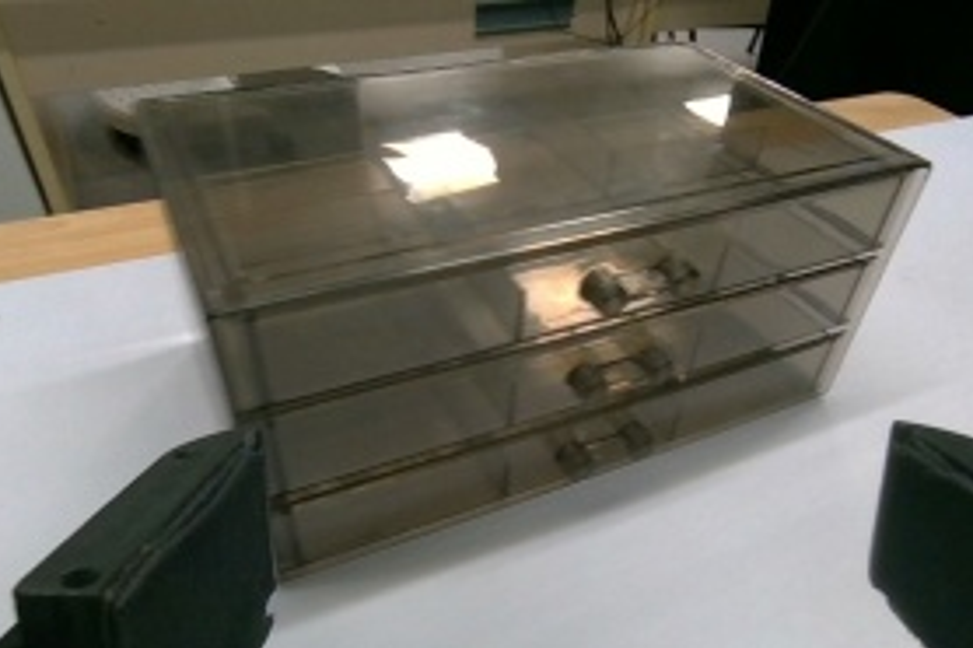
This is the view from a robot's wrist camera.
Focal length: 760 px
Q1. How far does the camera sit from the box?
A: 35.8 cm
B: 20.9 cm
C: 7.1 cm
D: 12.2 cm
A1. B

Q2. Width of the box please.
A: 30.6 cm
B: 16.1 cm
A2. B

